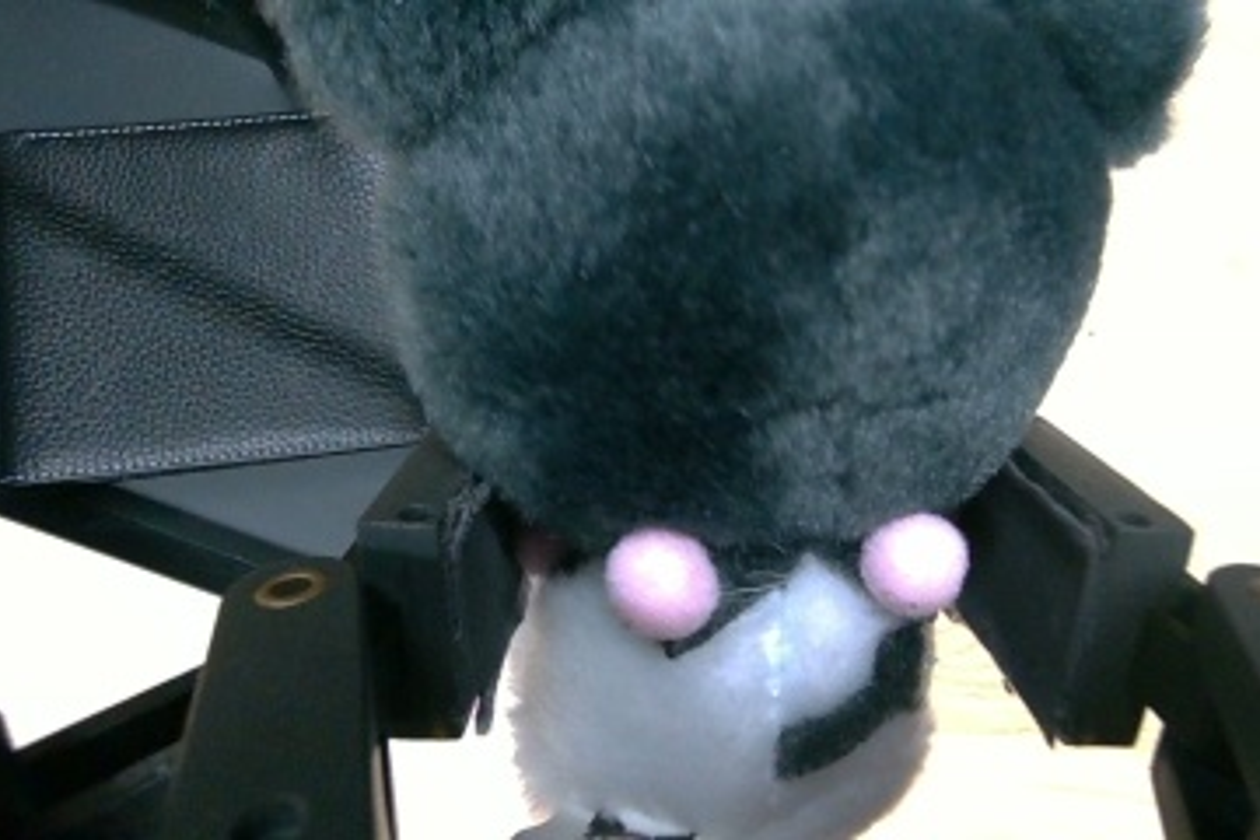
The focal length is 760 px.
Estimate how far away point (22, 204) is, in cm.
20.3
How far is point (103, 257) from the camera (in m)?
0.203
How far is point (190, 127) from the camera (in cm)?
20.8
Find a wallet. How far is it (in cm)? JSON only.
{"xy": [194, 327], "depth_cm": 20.3}
